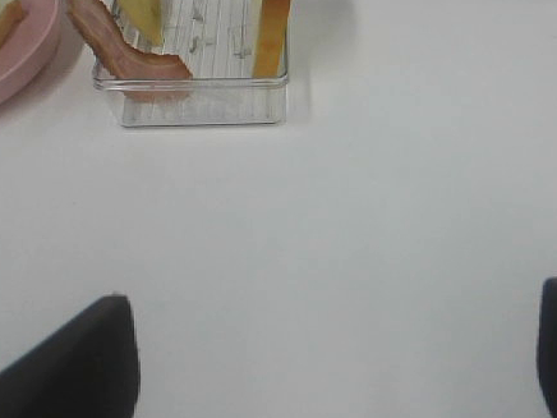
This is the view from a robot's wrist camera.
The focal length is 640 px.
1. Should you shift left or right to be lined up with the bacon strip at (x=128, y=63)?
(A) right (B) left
B
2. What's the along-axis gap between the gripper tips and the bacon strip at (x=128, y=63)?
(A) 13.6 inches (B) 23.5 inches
A
